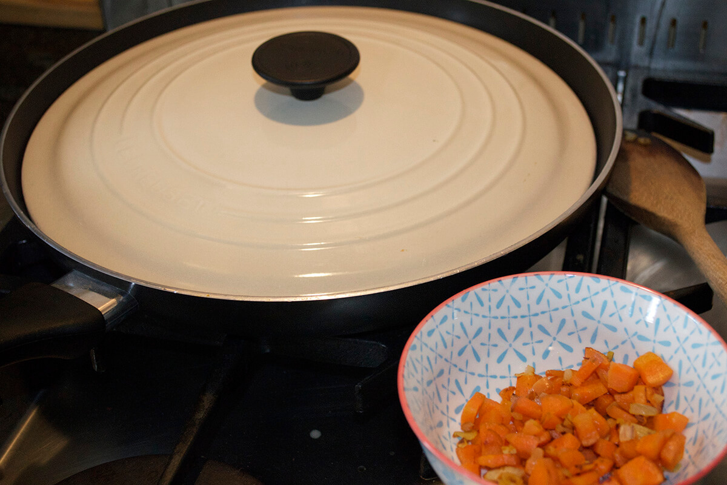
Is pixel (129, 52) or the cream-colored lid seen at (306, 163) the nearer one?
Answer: the cream-colored lid seen at (306, 163)
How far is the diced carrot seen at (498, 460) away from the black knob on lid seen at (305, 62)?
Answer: about 22.7 centimetres
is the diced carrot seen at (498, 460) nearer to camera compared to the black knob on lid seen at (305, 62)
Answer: yes
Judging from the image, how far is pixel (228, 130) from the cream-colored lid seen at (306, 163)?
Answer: about 5.1 centimetres
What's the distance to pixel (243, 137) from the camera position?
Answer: about 46.1 centimetres
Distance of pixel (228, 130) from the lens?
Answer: about 46.6 centimetres
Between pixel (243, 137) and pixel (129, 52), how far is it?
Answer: about 14.0 centimetres
